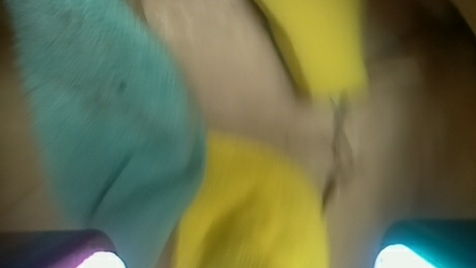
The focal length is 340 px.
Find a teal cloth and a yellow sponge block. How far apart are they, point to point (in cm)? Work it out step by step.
Teal cloth: pixel (102, 97), depth ≈ 13.3 cm
Yellow sponge block: pixel (315, 26), depth ≈ 12.9 cm
Gap in the image plane ≈ 8.7 cm
Depth gap = 13.3 - 12.9 = 0.4 cm
Distance = √(gap in the image plane² + depth gap²) = √(8.7² + 0.4²) = 8.7 cm
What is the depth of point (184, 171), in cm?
14.9
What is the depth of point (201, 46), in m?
0.15
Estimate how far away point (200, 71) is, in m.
0.15
